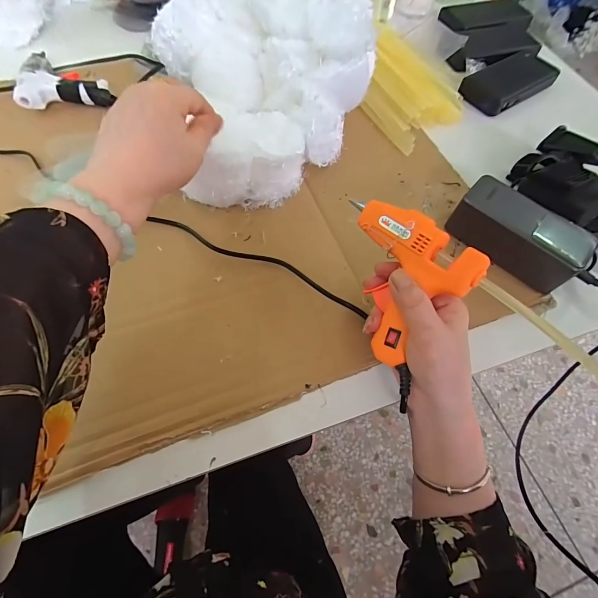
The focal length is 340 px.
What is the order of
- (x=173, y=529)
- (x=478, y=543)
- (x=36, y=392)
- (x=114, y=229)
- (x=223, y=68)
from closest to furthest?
1. (x=36, y=392)
2. (x=114, y=229)
3. (x=478, y=543)
4. (x=223, y=68)
5. (x=173, y=529)

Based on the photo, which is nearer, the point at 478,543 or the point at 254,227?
the point at 478,543

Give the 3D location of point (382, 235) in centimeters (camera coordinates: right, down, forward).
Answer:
(7.1, -5.3, 28.6)

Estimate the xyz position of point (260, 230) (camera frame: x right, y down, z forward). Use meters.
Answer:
(-0.043, -0.075, 0.378)

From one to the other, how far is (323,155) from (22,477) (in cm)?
39.7

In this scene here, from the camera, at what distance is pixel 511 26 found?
63.1cm

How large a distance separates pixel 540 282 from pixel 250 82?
40.1cm

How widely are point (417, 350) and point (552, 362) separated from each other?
1219mm

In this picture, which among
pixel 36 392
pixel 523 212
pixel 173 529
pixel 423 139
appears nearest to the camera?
pixel 36 392

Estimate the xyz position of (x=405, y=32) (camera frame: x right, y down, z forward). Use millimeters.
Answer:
(188, -469, 617)

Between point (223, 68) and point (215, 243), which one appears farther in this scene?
point (223, 68)

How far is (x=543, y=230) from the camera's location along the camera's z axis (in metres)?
0.333

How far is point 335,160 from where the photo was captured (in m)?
0.425

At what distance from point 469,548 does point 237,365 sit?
0.240 metres

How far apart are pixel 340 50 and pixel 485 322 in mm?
332

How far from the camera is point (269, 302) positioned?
33.1 cm

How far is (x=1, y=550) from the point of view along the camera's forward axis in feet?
0.524

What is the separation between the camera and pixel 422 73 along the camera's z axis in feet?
1.763

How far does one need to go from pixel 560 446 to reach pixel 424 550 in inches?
42.62

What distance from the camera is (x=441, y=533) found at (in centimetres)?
26.4

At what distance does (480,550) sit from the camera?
0.824ft

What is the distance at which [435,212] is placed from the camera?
15.96 inches

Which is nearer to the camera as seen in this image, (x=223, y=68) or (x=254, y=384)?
(x=254, y=384)
